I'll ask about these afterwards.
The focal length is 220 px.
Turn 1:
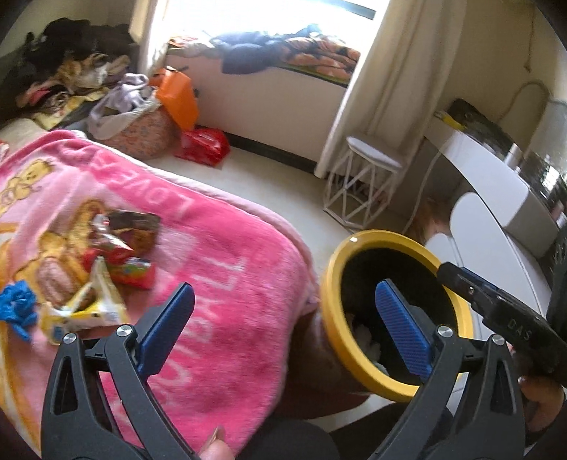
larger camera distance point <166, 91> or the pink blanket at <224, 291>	Point <166, 91>
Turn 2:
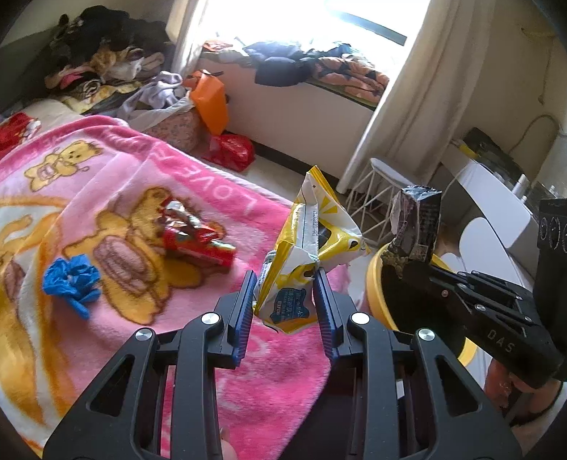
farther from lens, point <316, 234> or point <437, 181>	Point <437, 181>
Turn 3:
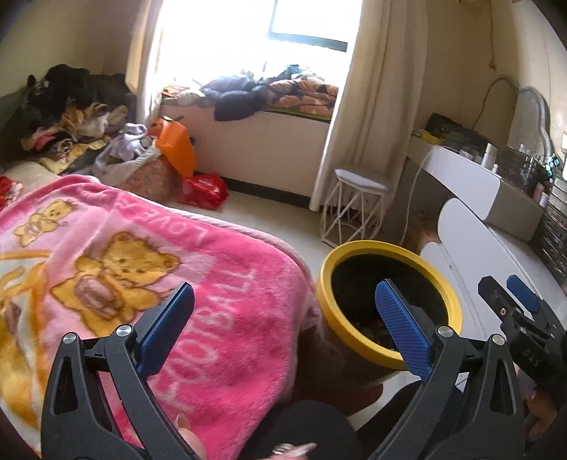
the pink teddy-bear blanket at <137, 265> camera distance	304 mm
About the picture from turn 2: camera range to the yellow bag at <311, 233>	129 mm
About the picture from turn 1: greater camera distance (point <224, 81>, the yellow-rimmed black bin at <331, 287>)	Point <224, 81>
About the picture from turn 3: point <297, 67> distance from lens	1244 mm
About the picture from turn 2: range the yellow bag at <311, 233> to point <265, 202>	267 mm
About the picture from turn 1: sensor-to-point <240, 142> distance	1515 mm
